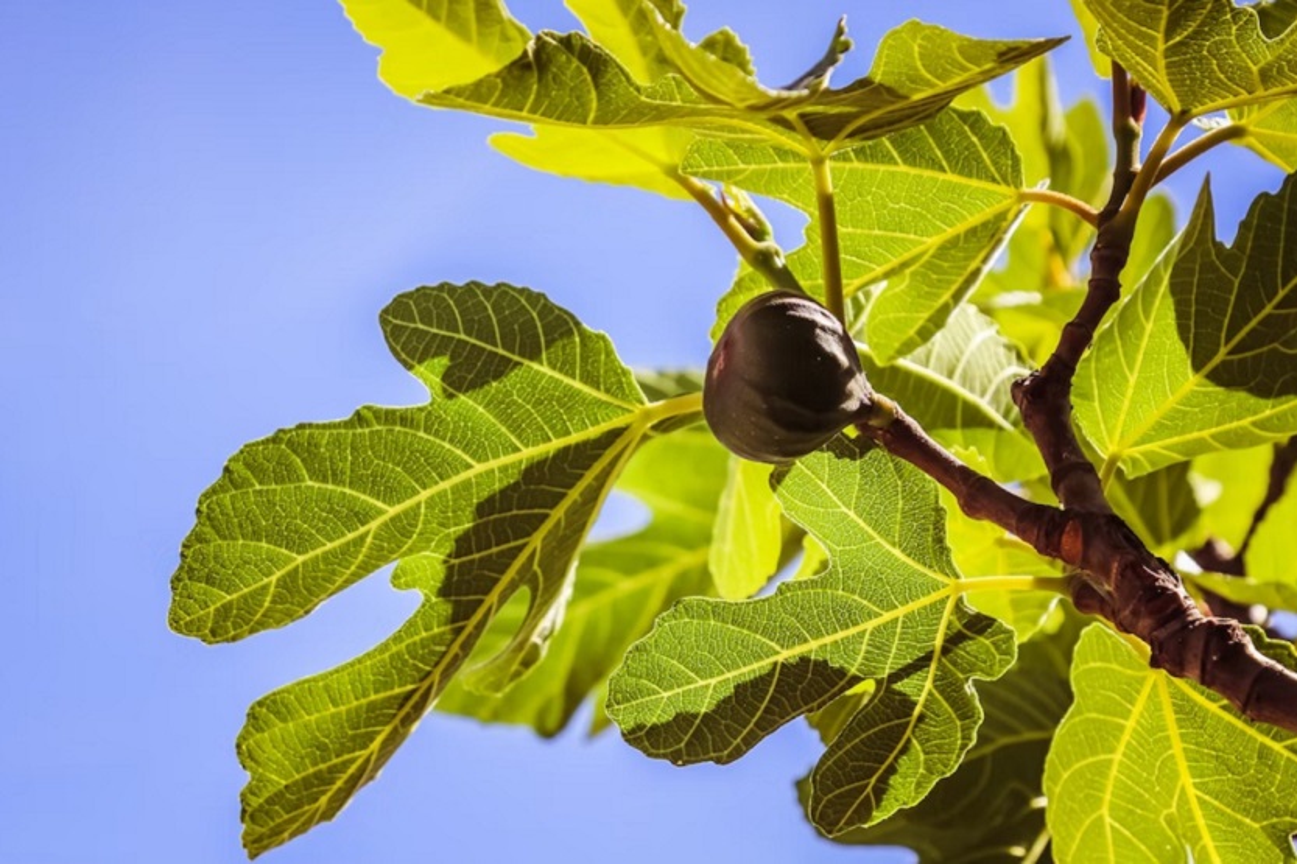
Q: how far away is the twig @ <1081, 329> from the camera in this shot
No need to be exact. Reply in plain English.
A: Looks like 540 millimetres.
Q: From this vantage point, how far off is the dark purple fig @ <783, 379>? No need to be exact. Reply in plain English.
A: Looks like 507 millimetres.
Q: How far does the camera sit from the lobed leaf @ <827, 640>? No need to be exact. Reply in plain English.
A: Around 551 millimetres.
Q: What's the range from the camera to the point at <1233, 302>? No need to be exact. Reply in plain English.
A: It's about 556 millimetres away.
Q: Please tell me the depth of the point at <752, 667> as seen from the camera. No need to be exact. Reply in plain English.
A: 550 millimetres from the camera.
